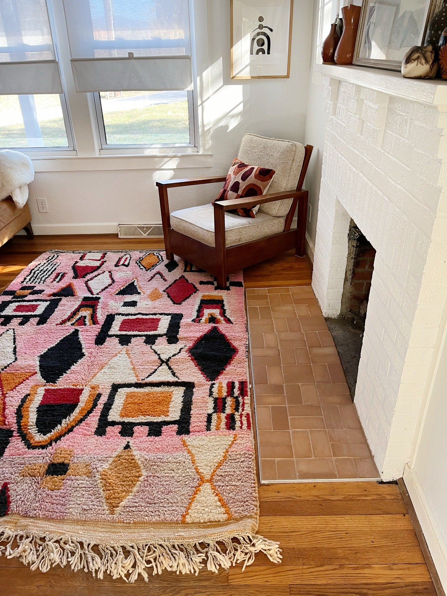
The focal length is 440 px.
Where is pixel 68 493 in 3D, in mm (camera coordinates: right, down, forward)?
(-569, 720, 1604)

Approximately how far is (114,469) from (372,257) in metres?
1.73

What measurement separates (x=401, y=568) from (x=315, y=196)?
2.52m

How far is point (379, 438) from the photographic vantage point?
1640 millimetres

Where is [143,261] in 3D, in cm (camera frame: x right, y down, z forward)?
(-62, -28, 340)

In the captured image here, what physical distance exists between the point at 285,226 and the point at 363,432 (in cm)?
177

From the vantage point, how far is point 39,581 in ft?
4.49

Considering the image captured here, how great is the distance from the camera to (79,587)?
4.43 feet

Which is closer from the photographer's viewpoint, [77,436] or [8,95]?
[77,436]

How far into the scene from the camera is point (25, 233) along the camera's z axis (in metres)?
3.93

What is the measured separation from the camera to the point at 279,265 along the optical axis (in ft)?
10.7

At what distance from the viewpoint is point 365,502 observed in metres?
1.56

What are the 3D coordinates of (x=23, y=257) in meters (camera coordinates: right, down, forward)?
(-1.61, -0.32, 3.51)

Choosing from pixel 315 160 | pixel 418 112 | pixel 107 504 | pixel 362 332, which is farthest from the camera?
pixel 315 160

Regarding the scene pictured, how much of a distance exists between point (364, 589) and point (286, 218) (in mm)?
2403

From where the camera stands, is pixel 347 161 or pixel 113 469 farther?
pixel 347 161

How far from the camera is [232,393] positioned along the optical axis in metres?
2.06

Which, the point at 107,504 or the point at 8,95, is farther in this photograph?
the point at 8,95

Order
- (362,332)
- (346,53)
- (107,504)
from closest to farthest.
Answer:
(107,504) → (346,53) → (362,332)

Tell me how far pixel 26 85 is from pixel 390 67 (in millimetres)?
2853

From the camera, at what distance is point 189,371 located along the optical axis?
221 cm

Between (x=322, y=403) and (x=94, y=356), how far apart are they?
121 centimetres

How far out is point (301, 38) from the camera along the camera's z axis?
3266mm
